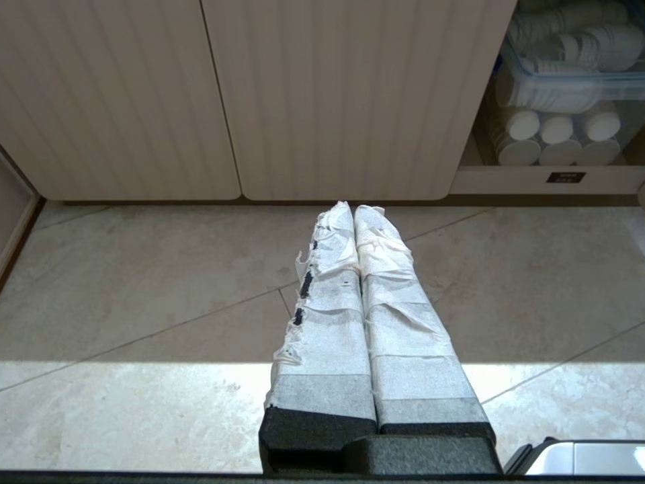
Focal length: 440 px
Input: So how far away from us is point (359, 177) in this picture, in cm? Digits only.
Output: 87.6
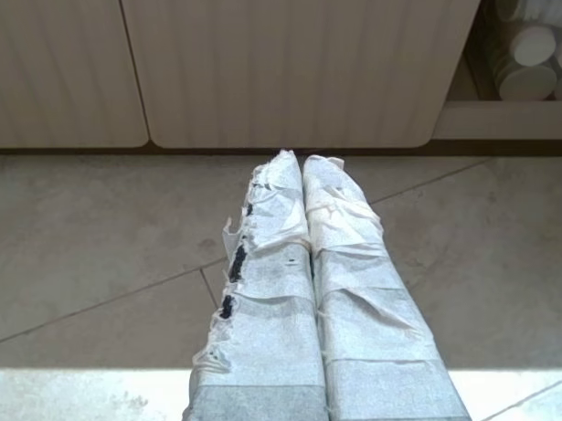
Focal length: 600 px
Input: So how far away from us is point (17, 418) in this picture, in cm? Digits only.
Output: 72.4
